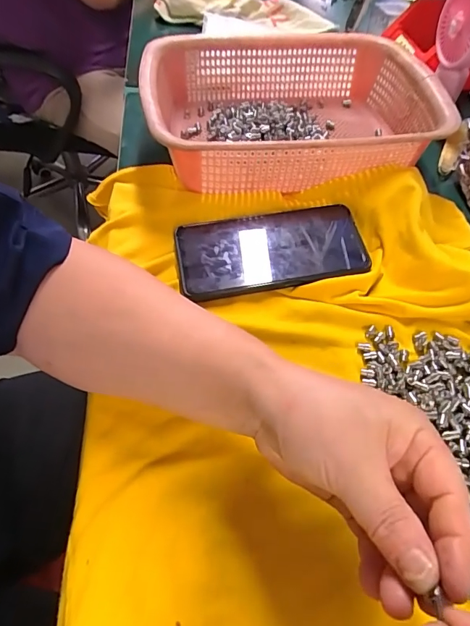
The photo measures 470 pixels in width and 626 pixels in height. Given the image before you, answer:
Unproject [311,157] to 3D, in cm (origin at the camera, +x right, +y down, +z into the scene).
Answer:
(7.0, -14.0, 36.4)

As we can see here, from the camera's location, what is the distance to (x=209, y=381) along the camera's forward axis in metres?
0.22

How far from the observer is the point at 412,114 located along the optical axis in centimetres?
43.4

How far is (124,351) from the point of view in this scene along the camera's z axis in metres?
0.24

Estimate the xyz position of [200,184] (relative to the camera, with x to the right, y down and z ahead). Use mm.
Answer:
(-32, -123, 388)

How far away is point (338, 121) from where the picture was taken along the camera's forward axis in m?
0.49

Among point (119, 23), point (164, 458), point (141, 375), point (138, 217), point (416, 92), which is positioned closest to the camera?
point (141, 375)

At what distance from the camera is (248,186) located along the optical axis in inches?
15.21

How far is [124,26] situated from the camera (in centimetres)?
83.4

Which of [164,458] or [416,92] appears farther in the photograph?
[416,92]

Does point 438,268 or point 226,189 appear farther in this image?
point 226,189

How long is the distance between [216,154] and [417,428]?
0.28 metres

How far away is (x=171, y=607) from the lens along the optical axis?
0.712 ft

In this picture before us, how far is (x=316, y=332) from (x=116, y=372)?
0.16m

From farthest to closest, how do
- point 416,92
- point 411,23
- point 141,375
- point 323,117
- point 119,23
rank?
point 119,23, point 411,23, point 323,117, point 416,92, point 141,375

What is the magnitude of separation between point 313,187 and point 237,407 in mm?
262

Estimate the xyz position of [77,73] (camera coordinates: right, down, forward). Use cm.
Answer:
(-36.4, -55.5, 95.5)

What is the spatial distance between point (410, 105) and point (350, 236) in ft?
0.64

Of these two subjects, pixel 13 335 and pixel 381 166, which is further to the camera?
pixel 381 166

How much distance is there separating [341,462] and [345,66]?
0.49m

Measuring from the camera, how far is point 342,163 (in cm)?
37.6

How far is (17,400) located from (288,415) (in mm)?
378

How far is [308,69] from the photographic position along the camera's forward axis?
19.62 inches
